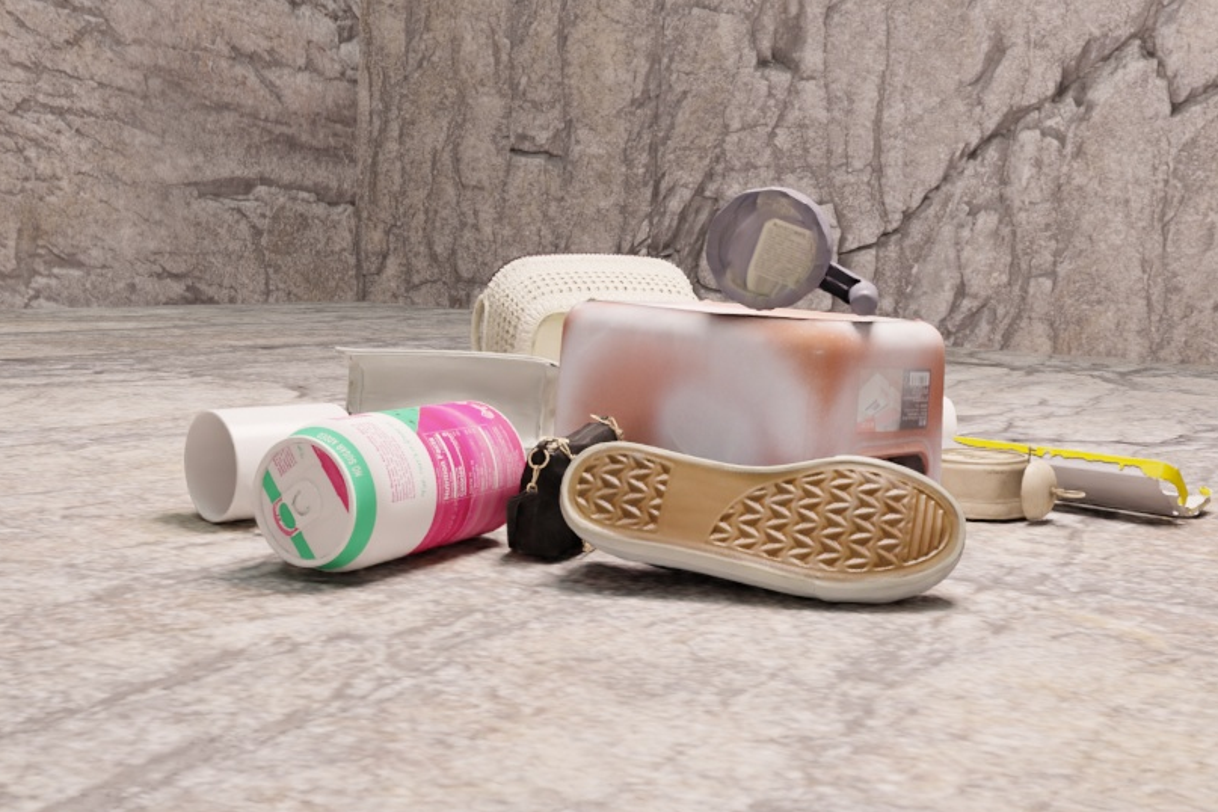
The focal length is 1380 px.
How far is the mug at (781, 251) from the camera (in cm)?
92.9
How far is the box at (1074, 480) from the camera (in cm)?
114.8
